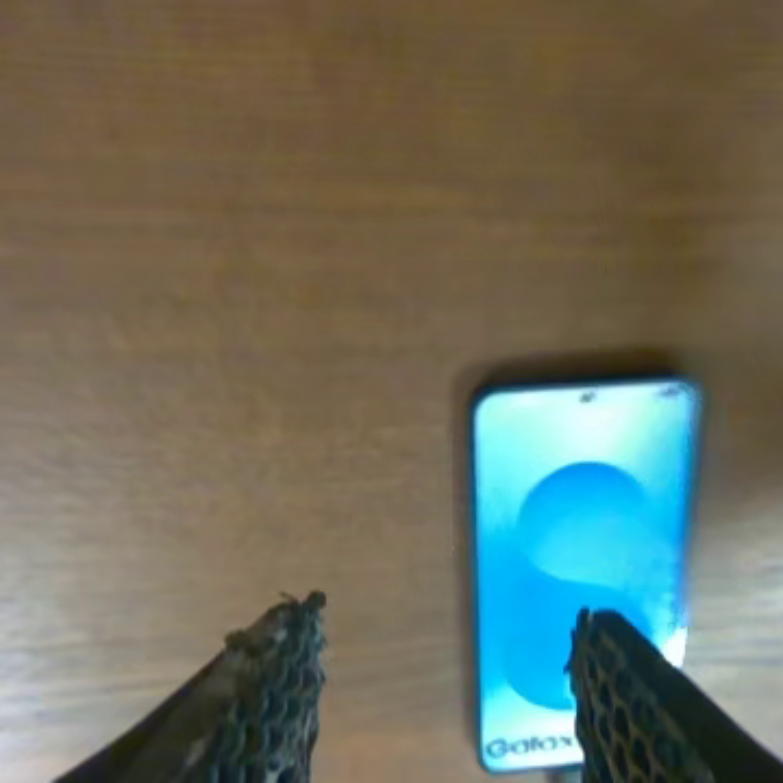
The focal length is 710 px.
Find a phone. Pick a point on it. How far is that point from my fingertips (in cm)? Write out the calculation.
Where the fingertips would meet: pixel (453, 643), depth: about 9.5 cm
Phone: pixel (586, 446), depth: about 22.7 cm
Ahead = object depth - fingertip depth = 22.7 - 9.5 = 13.2 cm
Right of the fingertips: about 4.1 cm
Down from the fingertips: about -1.6 cm
Straight-line distance = sqrt(ahead^2 + right^2 + down^2) = sqrt(13.2^2 + 4.1^2 + (-1.6)^2) = 13.9 cm
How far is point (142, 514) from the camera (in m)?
0.224
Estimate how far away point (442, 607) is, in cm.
25.0
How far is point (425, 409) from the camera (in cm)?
22.5
